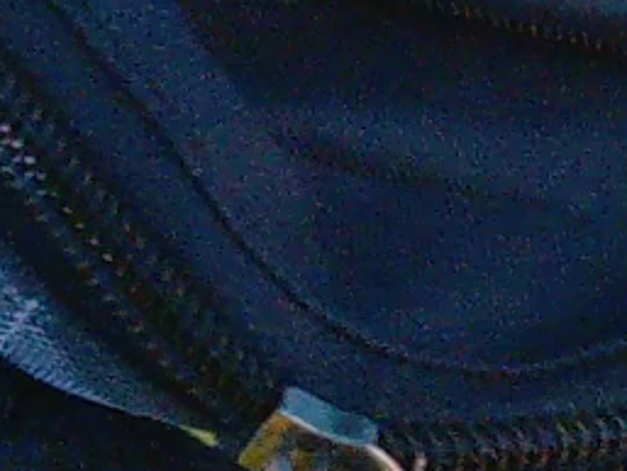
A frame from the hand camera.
In the comparison between the point at (20, 462) and the point at (30, 174), the closer to the camera is the point at (30, 174).
The point at (20, 45) sits 4 inches from the camera.
Looking through the camera, the point at (247, 420) is about 3 inches away.
Along the camera's viewing axis, the point at (250, 420) is 3 inches out.
The point at (20, 462) and the point at (20, 45) are 2 inches apart.
The depth of the point at (211, 208) is 4 inches.
